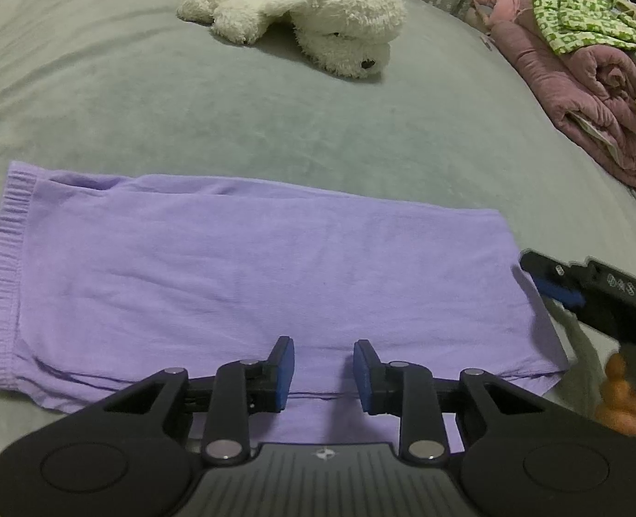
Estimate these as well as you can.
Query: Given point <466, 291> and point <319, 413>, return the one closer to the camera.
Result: point <319, 413>
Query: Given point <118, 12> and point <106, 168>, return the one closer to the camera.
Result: point <106, 168>
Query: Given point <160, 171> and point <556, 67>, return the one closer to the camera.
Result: point <160, 171>
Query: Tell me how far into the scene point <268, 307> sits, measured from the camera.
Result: 17.0 cm
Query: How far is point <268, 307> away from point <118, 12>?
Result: 42.7 cm
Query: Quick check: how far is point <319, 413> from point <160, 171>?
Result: 17.1 cm
